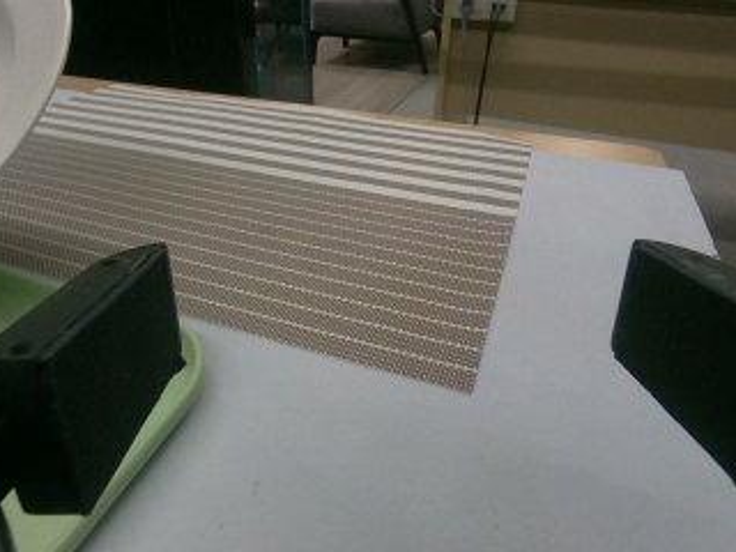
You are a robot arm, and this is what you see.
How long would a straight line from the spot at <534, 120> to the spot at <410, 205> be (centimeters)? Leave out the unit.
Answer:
130.1
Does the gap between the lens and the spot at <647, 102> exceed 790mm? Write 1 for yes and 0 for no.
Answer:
1
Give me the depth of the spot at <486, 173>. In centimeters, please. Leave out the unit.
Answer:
37.3
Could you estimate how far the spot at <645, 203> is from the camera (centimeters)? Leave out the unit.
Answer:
33.8
